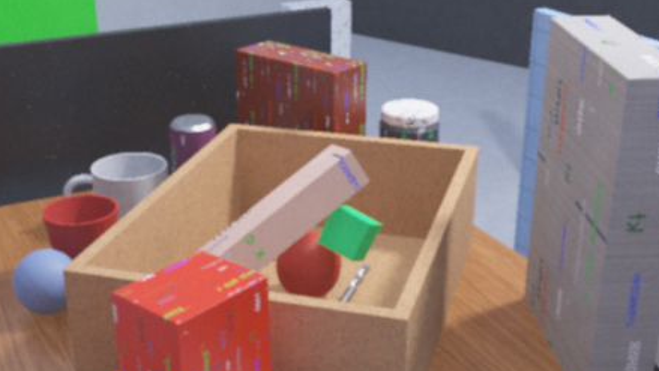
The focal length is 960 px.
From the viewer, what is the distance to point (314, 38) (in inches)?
57.38

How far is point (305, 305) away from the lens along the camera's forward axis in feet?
2.502

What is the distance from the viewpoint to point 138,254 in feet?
3.052

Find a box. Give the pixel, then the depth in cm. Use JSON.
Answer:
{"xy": [290, 211], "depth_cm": 91.8}

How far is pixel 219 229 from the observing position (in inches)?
44.76

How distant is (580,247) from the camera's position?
835mm

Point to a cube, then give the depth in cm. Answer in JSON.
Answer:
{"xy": [349, 233], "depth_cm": 94.1}

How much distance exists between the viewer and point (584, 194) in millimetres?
820

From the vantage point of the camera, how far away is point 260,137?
3.787 ft

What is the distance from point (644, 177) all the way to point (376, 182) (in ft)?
1.401

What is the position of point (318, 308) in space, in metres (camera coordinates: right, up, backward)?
(-0.008, -0.097, -0.760)

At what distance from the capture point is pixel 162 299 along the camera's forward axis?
2.189ft

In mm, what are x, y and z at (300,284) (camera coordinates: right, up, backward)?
(-29, -100, -973)
